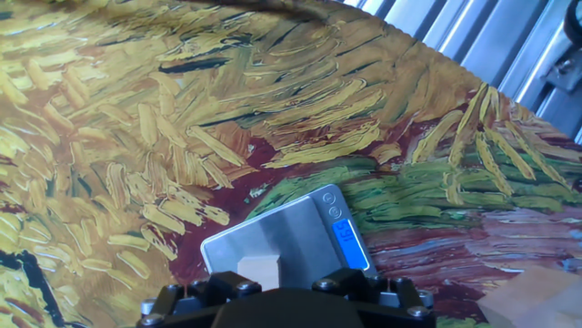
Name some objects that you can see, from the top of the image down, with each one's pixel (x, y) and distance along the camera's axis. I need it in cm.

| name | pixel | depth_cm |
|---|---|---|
| silver digital scale | [313, 236] | 33.5 |
| wooden block | [265, 270] | 30.0 |
| wooden block | [534, 298] | 29.0 |

